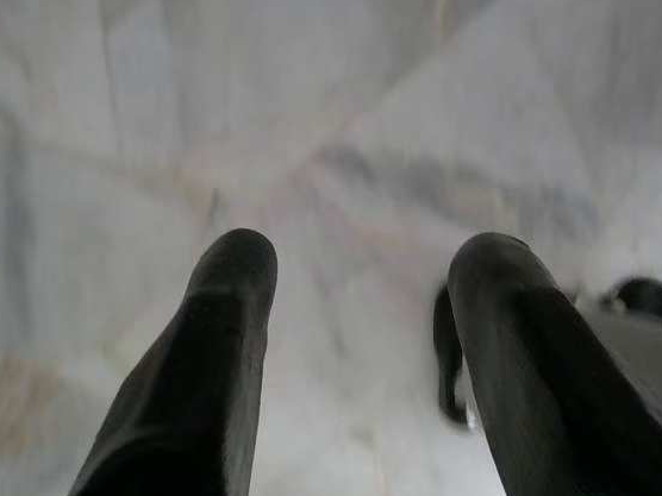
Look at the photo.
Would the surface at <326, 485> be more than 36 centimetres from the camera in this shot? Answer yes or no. yes
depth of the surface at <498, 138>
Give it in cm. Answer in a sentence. The camera sees the surface at <498, 138> at a depth of 64.6 centimetres.
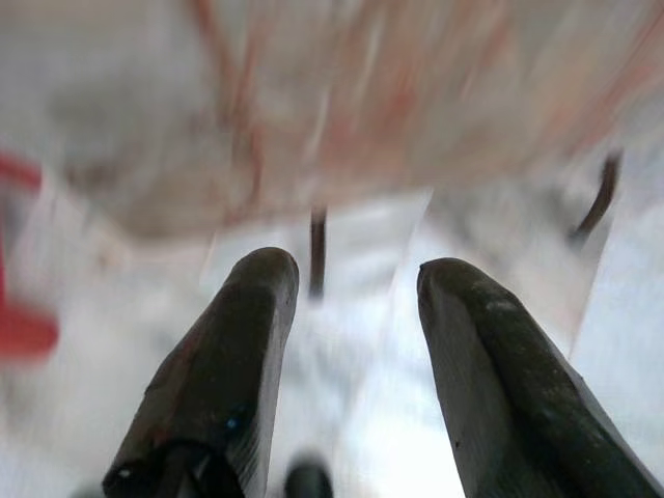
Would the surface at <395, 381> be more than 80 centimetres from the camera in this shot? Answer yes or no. no
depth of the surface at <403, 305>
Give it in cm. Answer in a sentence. The camera sees the surface at <403, 305> at a depth of 68.6 centimetres.
